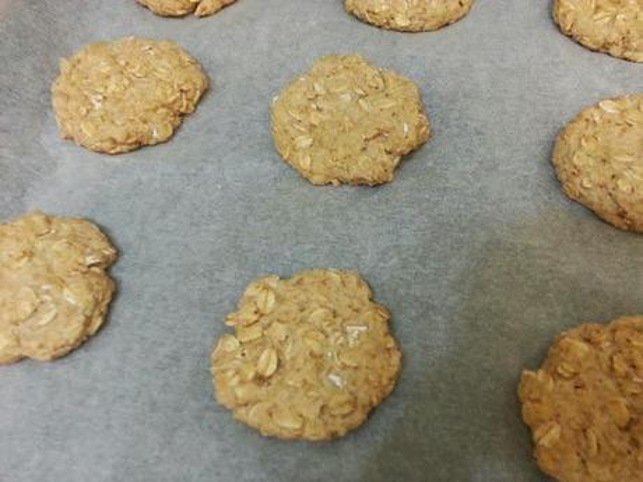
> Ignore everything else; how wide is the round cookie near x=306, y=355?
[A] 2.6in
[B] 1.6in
A
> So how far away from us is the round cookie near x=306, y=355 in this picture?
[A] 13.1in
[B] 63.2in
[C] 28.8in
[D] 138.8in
A
